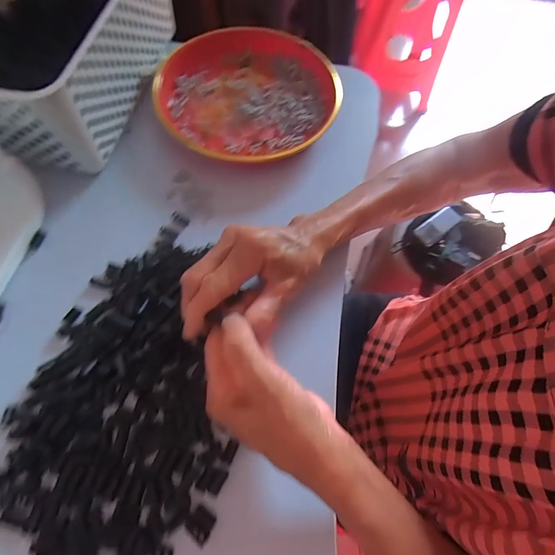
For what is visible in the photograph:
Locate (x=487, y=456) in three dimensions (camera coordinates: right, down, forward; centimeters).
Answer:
(12.8, 10.9, 20.1)

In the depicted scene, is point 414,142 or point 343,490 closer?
point 343,490

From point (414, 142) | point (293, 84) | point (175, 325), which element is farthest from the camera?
point (414, 142)

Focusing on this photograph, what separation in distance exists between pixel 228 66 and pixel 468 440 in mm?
495

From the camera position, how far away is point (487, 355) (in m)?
0.226

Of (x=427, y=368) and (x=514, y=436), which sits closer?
(x=514, y=436)

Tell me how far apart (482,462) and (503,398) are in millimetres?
43

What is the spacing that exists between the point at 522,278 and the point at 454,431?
117 millimetres

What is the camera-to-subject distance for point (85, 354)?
28.3 centimetres

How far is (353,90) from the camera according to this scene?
552 millimetres

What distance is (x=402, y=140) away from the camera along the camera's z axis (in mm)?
1446

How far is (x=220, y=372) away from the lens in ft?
0.725

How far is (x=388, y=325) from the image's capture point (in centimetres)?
43.3

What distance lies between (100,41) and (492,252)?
85.8 centimetres

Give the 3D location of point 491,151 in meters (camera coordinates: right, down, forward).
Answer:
(0.209, -0.123, 0.322)

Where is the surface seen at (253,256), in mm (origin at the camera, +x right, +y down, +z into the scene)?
(-17, -15, 238)

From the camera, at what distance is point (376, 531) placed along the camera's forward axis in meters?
0.195

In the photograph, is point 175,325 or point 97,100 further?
point 97,100

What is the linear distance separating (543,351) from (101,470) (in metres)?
0.308

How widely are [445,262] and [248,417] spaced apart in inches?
27.16

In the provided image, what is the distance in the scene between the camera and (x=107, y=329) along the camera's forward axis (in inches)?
11.45

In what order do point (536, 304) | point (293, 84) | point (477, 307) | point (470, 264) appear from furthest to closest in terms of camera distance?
point (470, 264) → point (293, 84) → point (477, 307) → point (536, 304)

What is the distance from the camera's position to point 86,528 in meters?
0.233
